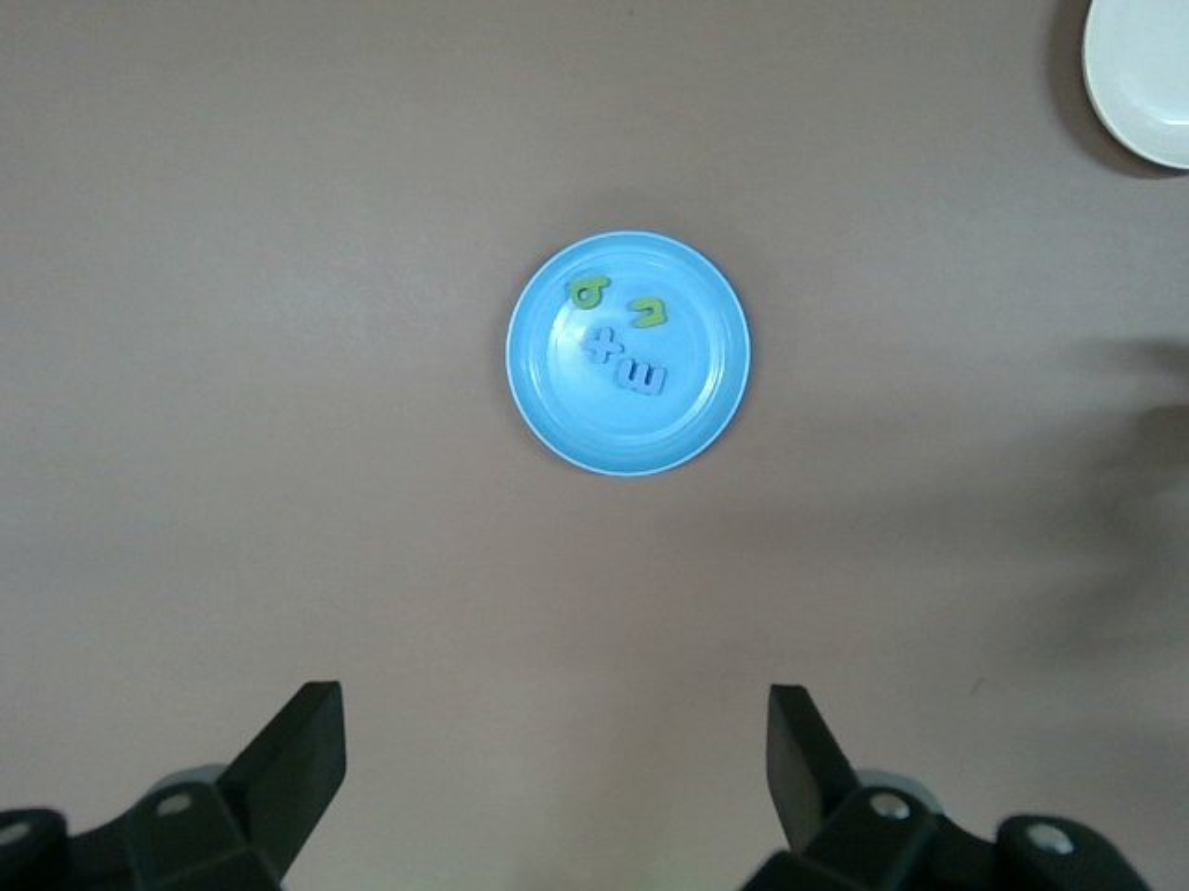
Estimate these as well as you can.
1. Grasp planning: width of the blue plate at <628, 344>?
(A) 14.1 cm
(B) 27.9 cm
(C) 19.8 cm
C
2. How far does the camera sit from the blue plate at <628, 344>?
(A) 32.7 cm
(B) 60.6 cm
B
